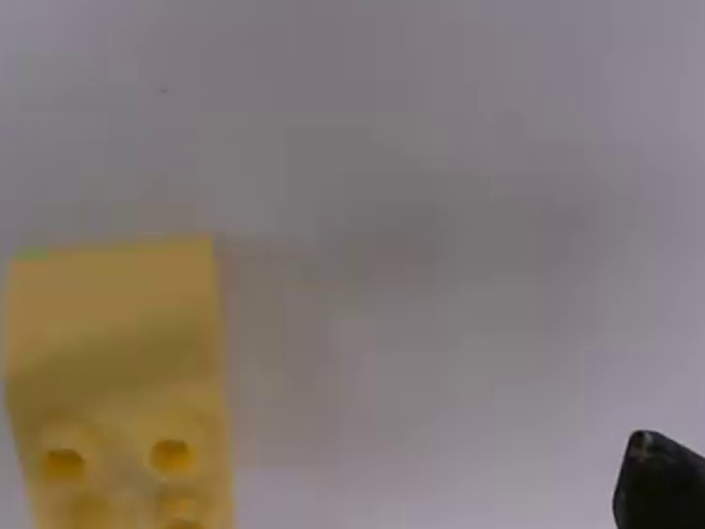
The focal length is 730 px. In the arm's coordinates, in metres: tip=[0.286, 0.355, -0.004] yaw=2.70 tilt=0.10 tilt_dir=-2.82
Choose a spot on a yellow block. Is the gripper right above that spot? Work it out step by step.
Yellow block: at (112, 390)
Where the gripper would land: (251, 347)
Gap right in the picture ≈ -0.020 m
Gap up in the picture ≈ 0.009 m, after correcting for the viewing angle (in raw pixels, the point is below the landing spot)
Picture right, in the arm's axes = (cos(yaw), sin(yaw)) = (cos(2.70), sin(2.70)) = (-0.904, 0.427)
Picture up, in the arm's axes = (-sin(yaw), cos(yaw)) = (-0.427, -0.904)
Move = gap right × picture right + gap up × picture up = -0.020 × (-0.904, 0.427) + 0.009 × (-0.427, -0.904) = (0.014, -0.017) m
Target = tip + move = (0.286, 0.355) + (0.014, -0.017) = (0.300, 0.338) m
Distance to move = √(0.014² + (-0.017)²) = 0.022 m
Lined up (within 0.02 m)? 0.022 ≥ 0.02, so no
